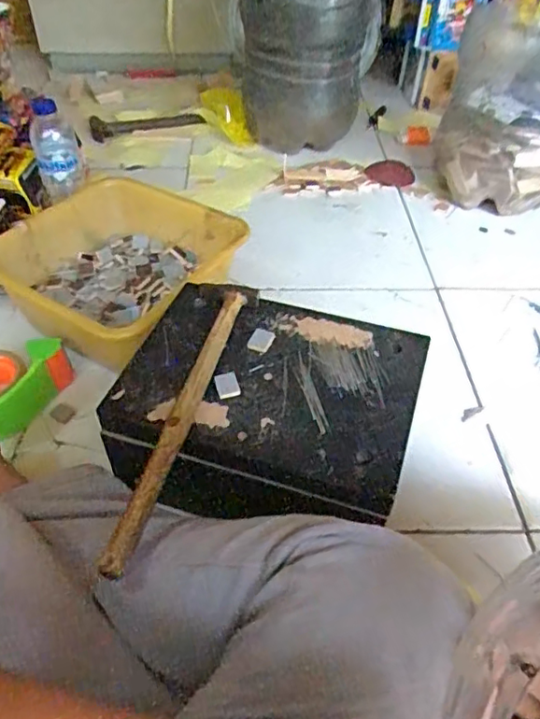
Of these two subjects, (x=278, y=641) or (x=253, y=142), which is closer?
(x=278, y=641)

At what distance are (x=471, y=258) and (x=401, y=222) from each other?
143 millimetres

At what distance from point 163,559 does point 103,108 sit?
1240mm

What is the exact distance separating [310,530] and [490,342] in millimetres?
519

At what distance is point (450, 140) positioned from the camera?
3.323ft

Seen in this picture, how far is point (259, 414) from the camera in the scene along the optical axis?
0.529m

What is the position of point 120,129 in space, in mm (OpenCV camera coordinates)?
(-324, -496, 1238)

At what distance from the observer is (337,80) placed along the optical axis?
3.613ft

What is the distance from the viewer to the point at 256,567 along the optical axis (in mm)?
375

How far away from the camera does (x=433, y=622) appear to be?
30.5cm

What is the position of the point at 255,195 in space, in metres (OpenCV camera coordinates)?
(-0.027, -0.298, 1.053)

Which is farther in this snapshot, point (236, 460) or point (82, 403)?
point (82, 403)

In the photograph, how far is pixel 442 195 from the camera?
1.062 m

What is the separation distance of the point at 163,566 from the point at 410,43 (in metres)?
1.393

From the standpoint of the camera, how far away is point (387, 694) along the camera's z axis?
291mm

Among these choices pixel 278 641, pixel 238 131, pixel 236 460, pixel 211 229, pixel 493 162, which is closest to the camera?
pixel 278 641

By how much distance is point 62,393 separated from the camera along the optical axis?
2.313ft

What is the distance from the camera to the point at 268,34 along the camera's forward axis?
103.1 cm

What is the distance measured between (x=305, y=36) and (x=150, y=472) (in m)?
0.888

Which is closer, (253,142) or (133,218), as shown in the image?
(133,218)

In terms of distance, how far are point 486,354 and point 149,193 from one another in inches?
20.01

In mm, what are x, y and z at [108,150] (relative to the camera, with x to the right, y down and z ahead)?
(-314, -406, 1117)

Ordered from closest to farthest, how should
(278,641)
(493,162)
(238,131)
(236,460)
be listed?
(278,641), (236,460), (493,162), (238,131)
